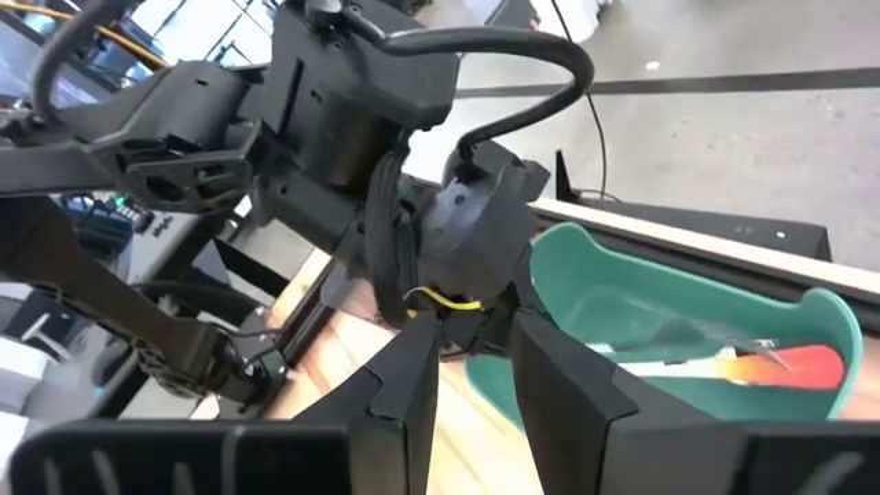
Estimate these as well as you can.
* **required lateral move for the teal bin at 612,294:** Right.
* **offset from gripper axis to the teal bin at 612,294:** Right: 13.4 cm, down: 10.7 cm.
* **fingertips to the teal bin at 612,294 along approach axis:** 23.3 cm.
